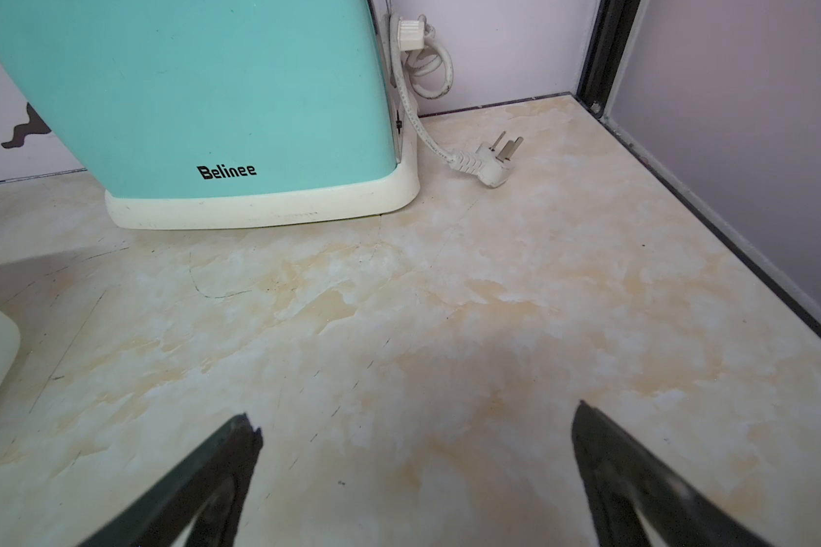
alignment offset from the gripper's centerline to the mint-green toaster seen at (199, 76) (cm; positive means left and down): 14.2, -8.4
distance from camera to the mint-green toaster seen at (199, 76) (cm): 21.2
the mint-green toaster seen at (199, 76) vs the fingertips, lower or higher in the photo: higher
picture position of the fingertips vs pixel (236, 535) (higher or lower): higher
